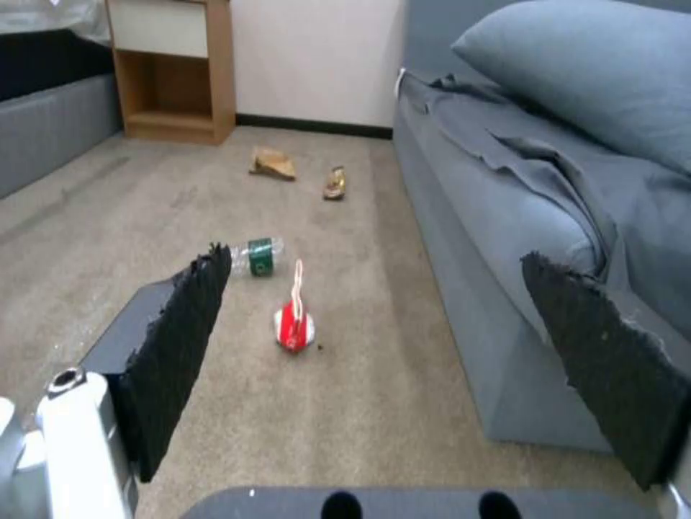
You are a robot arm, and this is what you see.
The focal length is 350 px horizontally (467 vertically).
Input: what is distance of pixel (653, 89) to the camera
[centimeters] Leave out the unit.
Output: 63.6
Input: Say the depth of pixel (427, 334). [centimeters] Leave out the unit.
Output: 76.8
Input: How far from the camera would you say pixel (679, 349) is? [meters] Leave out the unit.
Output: 0.075
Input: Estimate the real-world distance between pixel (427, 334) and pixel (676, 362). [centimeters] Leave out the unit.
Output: 71.3
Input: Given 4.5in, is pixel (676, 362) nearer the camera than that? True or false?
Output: True
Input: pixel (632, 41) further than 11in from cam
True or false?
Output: True
